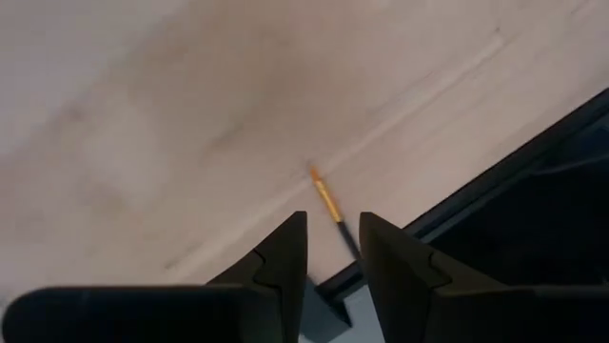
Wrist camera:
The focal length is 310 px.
Q1. I need the approach-axis distance from the fingertips to the black frame rail at (495, 181).
(A) 67 millimeters
(B) 123 millimeters
(C) 20 millimeters
(D) 36 millimeters
A1. (A) 67 millimeters

Q2. Tell me the sideways offset of the black frame rail at (495, 181) relative to the end effector.
(A) left by 97 millimeters
(B) right by 97 millimeters
A2. (B) right by 97 millimeters

Q3. Say how far the tool tip is from the thin paintbrush at (326, 198).
(A) 96 millimeters
(B) 50 millimeters
(C) 26 millimeters
(D) 184 millimeters
A3. (B) 50 millimeters

